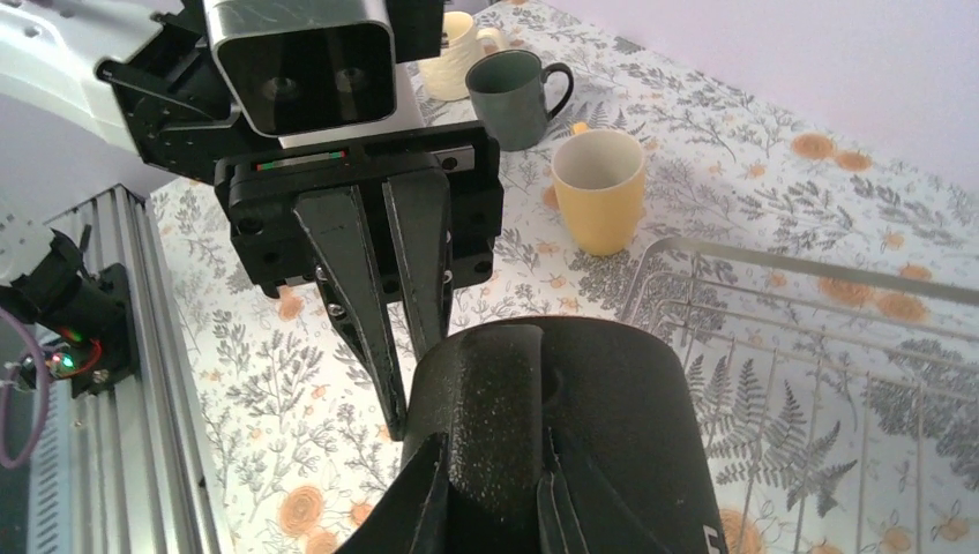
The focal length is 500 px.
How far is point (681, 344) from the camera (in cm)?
42.3
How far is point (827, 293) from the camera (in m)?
0.419
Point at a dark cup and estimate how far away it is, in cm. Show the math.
Location: (508, 75)
Edges: (509, 50), (539, 139)
Span in pixels = sqrt((539 - 509)**2 + (139 - 50)**2) = 94 px
Real span ~ 11.2 cm
Distance from the camera = focal length * real span / span in pixels = 500 * 11.2 / 94 = 59.6 cm
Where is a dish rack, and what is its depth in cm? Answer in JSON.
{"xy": [827, 351], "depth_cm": 39.2}
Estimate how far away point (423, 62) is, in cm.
68.7
